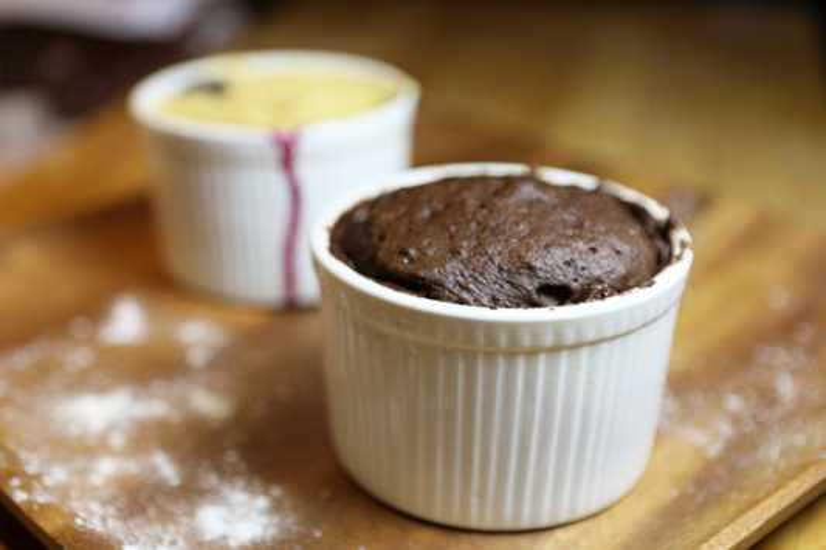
From the viewpoint of this photo, the ramekin rim at <481, 312> is 295 millimeters away.
In the comparison between the yellow custard dessert at <276, 99> and the white ramekin at <495, 385>, the closer to the camera is the white ramekin.
Of the surface at <591, 292> and the surface at <696, 310>, the one nearer the lens is the surface at <591, 292>.
The camera sees the baked chocolate dessert at <501, 242> at a depth of 314 millimeters.
Comparing how far the surface at <645, 389> and the surface at <727, 327> are from the camera, the nearer is the surface at <645, 389>.
The 3D distance between the baked chocolate dessert at <501, 242> and the white ramekin at <495, 385> comes to 34 millimeters.
The distance from the yellow custard dessert at <276, 99> to the ramekin rim at <481, 312> is 173 millimeters.
